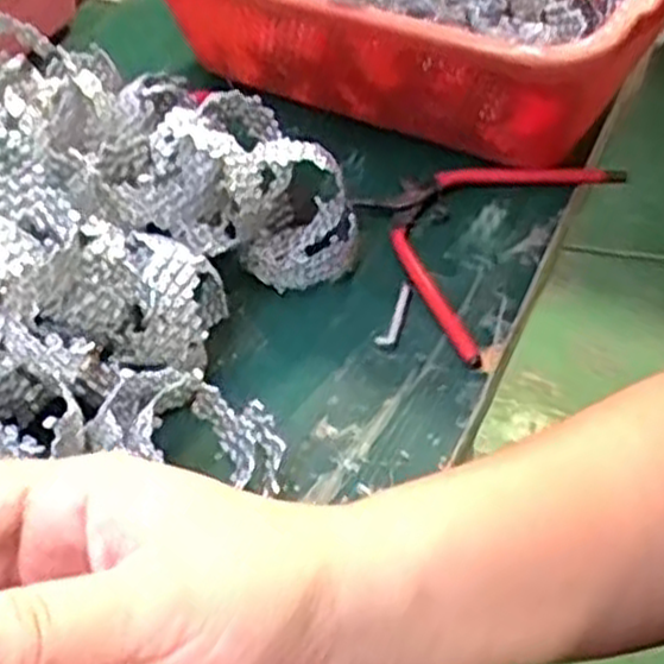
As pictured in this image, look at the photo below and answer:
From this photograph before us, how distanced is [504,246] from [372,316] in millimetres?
82

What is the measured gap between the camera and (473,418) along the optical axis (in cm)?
40.8

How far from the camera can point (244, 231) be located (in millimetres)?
445

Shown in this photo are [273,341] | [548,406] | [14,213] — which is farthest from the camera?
[548,406]

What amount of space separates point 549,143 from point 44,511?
1.154ft

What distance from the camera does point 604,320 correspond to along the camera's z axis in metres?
1.338

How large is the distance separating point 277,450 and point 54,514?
16.0 centimetres

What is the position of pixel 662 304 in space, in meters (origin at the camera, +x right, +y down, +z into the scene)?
(0.513, -0.042, 1.371)

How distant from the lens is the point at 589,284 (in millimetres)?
1360

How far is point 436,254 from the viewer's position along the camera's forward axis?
0.475 meters

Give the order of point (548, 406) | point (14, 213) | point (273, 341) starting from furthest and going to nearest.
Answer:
point (548, 406) > point (273, 341) > point (14, 213)

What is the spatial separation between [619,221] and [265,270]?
3.729 feet

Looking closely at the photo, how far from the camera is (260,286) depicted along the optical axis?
0.469 metres

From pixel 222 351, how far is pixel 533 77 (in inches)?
7.96

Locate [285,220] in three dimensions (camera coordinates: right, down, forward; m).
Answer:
(-0.025, -0.062, 0.501)

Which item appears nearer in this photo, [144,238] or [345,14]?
[144,238]

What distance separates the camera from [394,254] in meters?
0.475

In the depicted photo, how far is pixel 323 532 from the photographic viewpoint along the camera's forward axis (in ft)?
0.812

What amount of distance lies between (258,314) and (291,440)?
0.265 ft

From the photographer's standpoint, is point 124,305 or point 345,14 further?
point 345,14

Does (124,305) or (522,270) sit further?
(522,270)

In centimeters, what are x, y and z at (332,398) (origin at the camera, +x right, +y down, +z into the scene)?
(0.0, 3.1, 42.7)

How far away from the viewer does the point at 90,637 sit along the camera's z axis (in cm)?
20.4
